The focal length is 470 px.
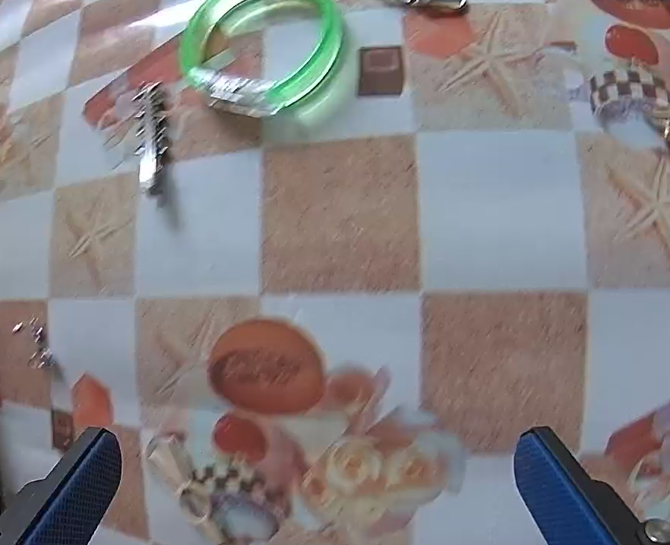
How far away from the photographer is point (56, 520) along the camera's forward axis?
0.07 m

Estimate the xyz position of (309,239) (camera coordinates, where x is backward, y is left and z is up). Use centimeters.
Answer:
(-19.1, 1.0, 1.4)

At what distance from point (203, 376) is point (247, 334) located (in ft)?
0.10

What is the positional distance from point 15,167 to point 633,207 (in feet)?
1.10

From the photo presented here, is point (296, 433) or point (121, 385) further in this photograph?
point (121, 385)

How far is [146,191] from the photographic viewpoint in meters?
0.21

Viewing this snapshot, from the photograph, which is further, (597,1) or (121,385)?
(121,385)

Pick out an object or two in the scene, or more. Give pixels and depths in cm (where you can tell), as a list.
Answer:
- green bangle (264, 42)
- silver clip (153, 137): 20.6 cm

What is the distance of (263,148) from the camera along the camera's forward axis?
19.9 cm

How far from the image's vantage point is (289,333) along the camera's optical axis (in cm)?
19.1

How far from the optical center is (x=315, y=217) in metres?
0.19

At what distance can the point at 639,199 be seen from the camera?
0.16m

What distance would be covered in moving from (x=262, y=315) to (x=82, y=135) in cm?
15.2

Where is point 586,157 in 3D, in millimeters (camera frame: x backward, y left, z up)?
(-165, -101, 47)

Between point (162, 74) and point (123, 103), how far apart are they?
0.091ft

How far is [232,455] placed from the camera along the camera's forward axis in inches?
7.62

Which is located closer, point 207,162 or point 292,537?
point 292,537

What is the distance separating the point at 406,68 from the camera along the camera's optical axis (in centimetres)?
18.6
